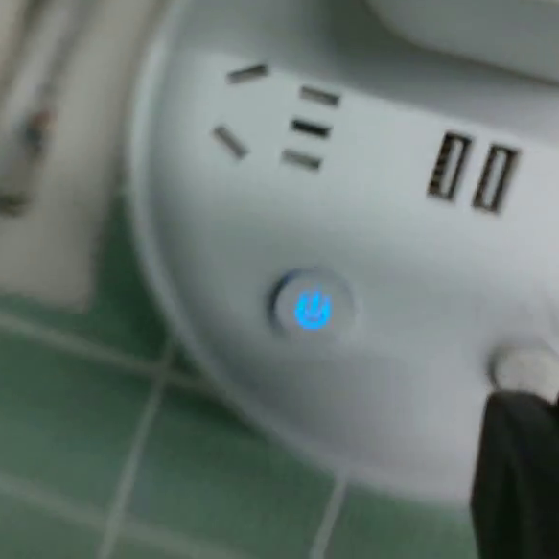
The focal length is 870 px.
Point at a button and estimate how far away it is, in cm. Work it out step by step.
Pixel: (314, 306)
Edge pixels: (273, 304), (353, 302)
Apparent size = sqrt((353 - 273)**2 + (304 - 302)**2) = 80 px
Physical size ~ 1.6 cm
Depth = focal length * physical size / apparent size = 870 * 1.6 / 80 = 17.4 cm
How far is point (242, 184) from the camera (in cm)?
16.9
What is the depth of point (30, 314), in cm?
20.9
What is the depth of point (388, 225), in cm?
16.7
